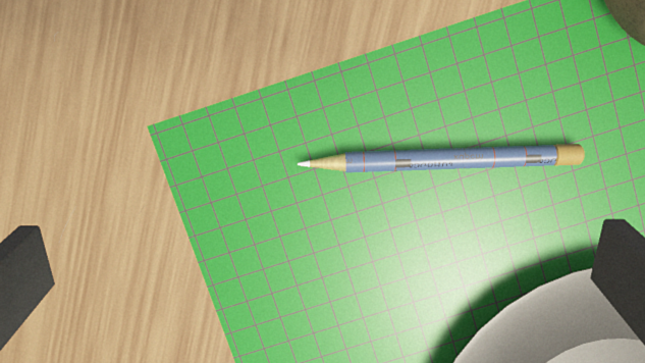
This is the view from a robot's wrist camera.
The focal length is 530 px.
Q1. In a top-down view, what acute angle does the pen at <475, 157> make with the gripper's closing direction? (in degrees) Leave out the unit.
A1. 1

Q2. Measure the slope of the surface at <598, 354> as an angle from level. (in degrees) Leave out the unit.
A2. 0

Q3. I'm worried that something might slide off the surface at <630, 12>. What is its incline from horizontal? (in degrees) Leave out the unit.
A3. 82

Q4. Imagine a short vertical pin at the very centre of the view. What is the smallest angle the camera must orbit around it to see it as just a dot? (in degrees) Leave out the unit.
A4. 7

